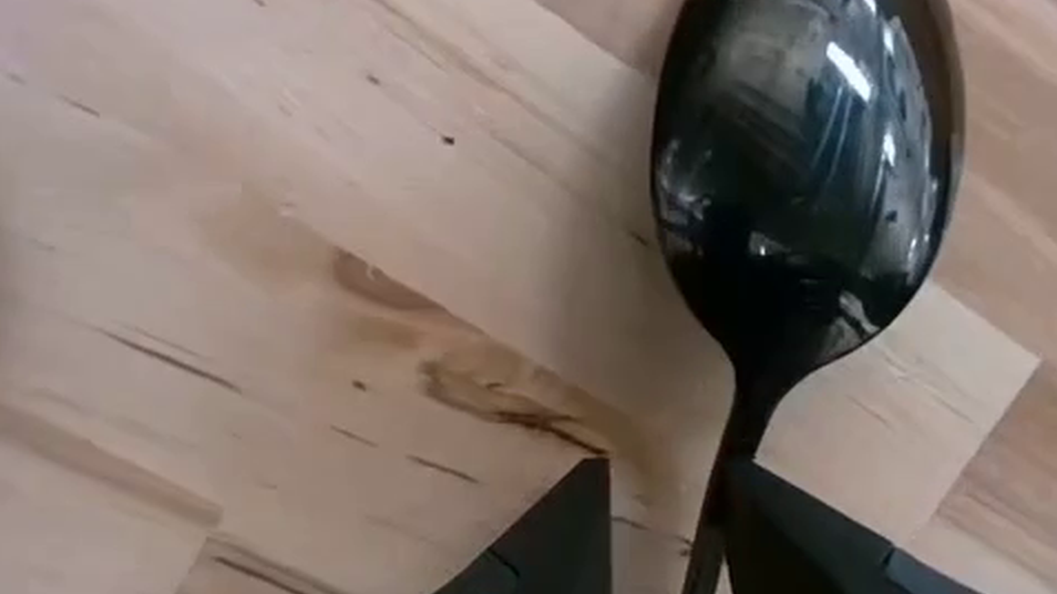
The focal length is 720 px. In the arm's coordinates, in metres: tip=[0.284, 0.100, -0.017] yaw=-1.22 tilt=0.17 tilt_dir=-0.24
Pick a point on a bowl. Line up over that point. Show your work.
Bowl: pixel (807, 116)
Spot straight below the gripper: (679, 482)
Offset right in the picture ≈ 0.010 m
Offset up in the picture ≈ 0.051 m
Picture right, in the arm's axes = (cos(yaw), sin(yaw)) = (cos(-1.22), sin(-1.22)) = (0.344, -0.939)
Picture up, in the arm's axes = (-sin(yaw), cos(yaw)) = (0.939, 0.344)
Move = offset right · picture right + offset up · picture up = 0.010 · (0.344, -0.939) + 0.051 · (0.939, 0.344) = (0.051, 0.008) m
Target = tip + move = (0.284, 0.100) + (0.051, 0.008) = (0.335, 0.108) m
Length of the move = √(0.051² + 0.008²) = 0.052 m
Lined up before the move (within 0.02 m)? 0.052 ≥ 0.02, so no
